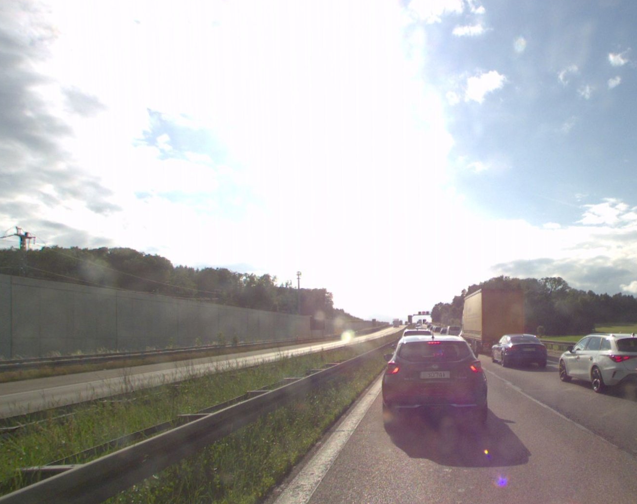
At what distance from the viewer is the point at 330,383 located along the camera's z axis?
10.6 metres

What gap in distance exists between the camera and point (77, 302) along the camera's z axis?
39.5m

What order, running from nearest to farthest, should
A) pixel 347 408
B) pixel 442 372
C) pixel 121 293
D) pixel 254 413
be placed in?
pixel 254 413, pixel 442 372, pixel 347 408, pixel 121 293

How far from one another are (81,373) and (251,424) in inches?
1009

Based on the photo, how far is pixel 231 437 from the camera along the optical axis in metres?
5.92

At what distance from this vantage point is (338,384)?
11078 mm

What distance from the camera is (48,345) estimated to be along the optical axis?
36.2 metres

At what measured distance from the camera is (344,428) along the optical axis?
291 inches

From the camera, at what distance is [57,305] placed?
37577mm

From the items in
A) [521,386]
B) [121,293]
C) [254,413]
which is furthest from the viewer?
[121,293]

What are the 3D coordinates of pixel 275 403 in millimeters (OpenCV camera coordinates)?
(-582, 2155, 6972)

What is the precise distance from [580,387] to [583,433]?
5.99 m

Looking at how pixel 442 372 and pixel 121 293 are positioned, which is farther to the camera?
pixel 121 293

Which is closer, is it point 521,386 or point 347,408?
point 347,408

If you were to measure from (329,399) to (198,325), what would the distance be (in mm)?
50260

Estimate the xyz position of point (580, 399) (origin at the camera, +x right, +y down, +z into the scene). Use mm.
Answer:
(5533, 3001, 8863)

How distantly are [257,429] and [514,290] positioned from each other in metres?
24.1

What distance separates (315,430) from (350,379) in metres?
5.73

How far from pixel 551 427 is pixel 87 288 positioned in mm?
39664

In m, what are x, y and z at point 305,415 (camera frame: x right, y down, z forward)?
(-0.18, 2.47, 7.29)

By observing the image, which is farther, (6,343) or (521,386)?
(6,343)

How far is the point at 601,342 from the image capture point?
1047 cm

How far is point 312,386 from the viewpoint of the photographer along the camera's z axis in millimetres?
9326
